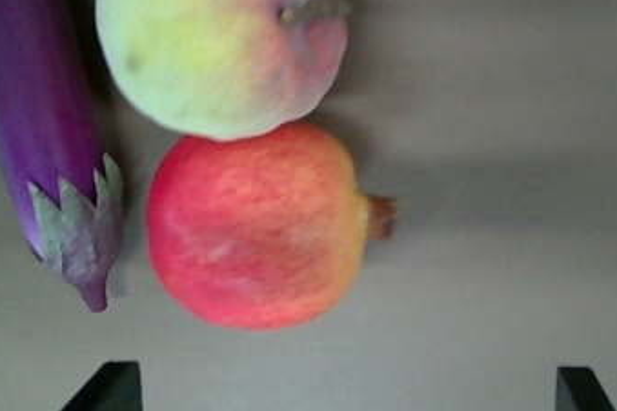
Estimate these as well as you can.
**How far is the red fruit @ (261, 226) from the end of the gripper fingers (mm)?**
about 73mm

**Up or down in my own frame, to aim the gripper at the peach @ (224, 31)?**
up

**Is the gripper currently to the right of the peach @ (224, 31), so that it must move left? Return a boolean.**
true

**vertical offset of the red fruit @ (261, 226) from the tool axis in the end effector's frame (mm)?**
21mm up

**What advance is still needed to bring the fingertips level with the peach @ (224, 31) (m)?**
about 0.04m

